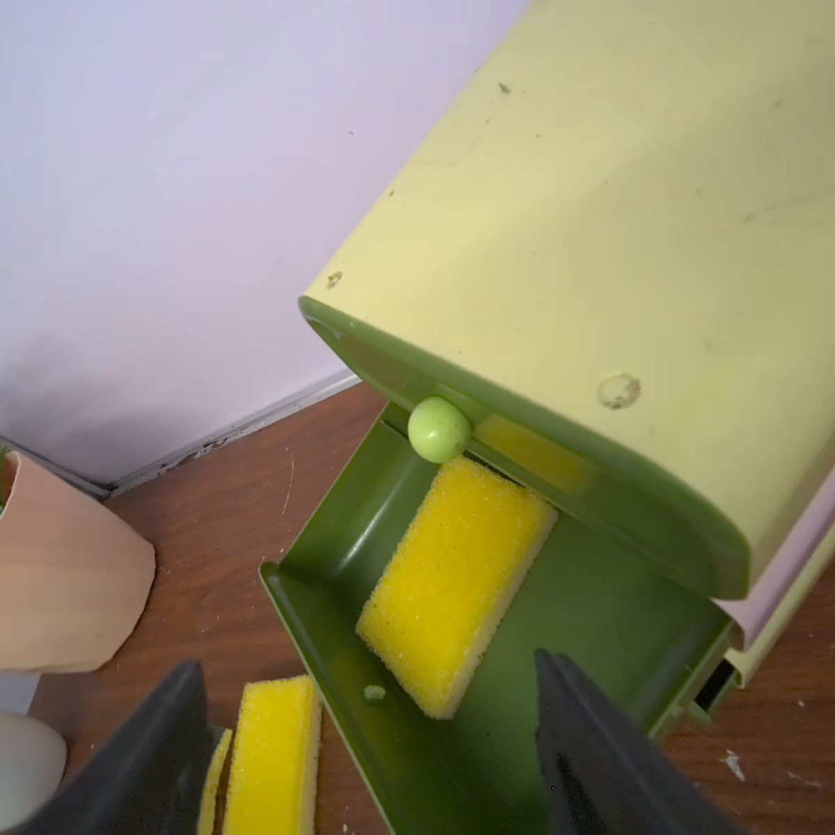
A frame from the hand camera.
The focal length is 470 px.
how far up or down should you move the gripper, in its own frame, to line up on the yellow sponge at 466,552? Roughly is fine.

Down: 0.10 m.

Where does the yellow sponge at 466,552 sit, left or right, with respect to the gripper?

Right.

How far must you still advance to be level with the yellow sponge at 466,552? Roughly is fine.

0.15 m.

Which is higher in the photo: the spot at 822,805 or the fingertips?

The fingertips.

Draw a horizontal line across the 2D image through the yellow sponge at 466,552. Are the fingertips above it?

No.

